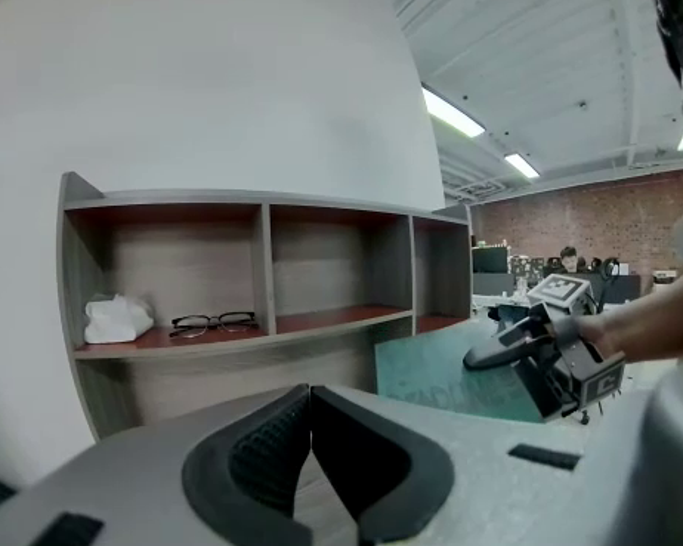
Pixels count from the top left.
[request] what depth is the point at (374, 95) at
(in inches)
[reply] 23.6
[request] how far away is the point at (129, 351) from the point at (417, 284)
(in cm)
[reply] 69.4
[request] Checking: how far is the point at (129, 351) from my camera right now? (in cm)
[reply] 20.9
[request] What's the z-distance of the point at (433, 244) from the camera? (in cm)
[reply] 69.2
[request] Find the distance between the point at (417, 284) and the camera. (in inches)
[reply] 26.5
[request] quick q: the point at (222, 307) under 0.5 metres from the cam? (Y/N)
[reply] Y
